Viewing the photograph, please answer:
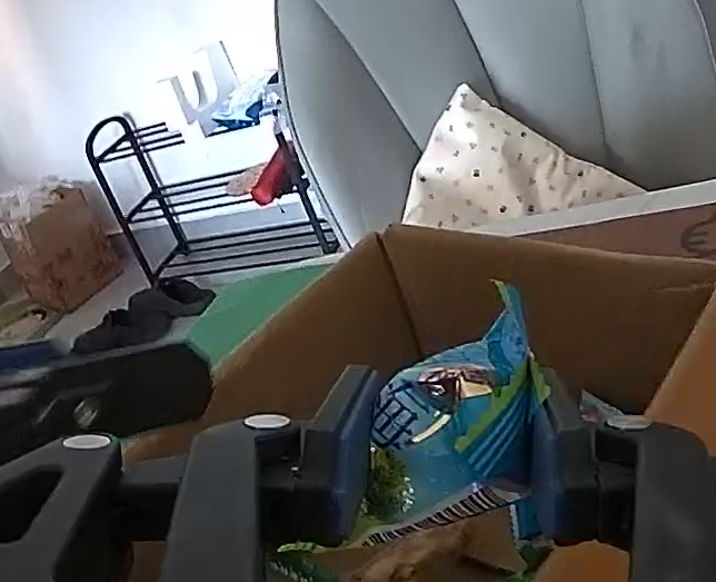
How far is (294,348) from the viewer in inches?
12.68

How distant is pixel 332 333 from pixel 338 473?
23.2 cm

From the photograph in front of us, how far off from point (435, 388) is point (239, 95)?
2.028 m

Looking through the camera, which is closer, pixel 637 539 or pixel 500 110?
pixel 637 539

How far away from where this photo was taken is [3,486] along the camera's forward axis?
84 millimetres

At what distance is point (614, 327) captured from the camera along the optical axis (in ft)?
0.936

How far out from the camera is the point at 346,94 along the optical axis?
32.13 inches

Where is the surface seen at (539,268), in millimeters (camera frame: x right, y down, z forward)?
(66, -8, 297)

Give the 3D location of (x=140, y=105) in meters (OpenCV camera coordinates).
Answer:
(-0.646, -0.530, 2.344)

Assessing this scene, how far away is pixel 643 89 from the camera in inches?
33.99

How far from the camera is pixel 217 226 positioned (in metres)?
2.429

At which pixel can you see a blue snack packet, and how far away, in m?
[463,411], 0.126 m

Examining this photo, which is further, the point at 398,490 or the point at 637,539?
the point at 398,490

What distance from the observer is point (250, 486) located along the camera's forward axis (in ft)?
0.280

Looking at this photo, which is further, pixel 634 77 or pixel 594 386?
pixel 634 77

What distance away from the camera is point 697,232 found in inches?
17.64

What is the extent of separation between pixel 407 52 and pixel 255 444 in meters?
0.804

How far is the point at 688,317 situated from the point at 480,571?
0.390 feet
